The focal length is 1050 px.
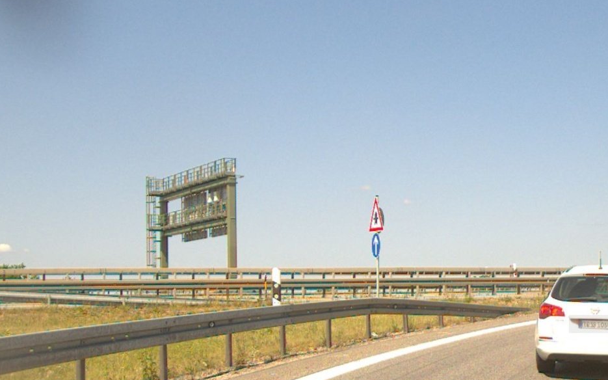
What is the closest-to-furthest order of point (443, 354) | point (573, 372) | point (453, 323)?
point (573, 372) → point (443, 354) → point (453, 323)

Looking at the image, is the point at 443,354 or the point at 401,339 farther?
the point at 401,339

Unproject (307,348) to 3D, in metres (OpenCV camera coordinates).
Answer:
(0.05, 2.43, 16.88)

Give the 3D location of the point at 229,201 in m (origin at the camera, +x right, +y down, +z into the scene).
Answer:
(-5.51, 0.82, 78.91)

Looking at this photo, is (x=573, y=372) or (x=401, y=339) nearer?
(x=573, y=372)

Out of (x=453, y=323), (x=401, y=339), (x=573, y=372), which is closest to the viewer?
(x=573, y=372)

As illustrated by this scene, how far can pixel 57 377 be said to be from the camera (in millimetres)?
13058

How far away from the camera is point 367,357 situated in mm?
15199

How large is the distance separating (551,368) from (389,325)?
8.72 m

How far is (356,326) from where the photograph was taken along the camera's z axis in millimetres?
21642

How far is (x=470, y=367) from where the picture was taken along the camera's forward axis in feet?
46.6

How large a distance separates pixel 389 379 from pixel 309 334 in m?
7.26

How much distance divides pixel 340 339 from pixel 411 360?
348cm

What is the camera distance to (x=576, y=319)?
13.1m

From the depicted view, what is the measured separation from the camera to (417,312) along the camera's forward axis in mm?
26260

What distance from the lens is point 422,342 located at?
17872 millimetres

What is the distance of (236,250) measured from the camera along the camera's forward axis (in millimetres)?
78743

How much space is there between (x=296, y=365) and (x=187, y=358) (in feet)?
7.07

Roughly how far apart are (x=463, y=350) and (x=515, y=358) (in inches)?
49.3

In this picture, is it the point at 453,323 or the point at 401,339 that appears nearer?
the point at 401,339

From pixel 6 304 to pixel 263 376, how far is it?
21.5 m

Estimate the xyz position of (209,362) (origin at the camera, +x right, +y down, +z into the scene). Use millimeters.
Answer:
(-1331, 2315, 14925)

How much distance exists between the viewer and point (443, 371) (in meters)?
13.7
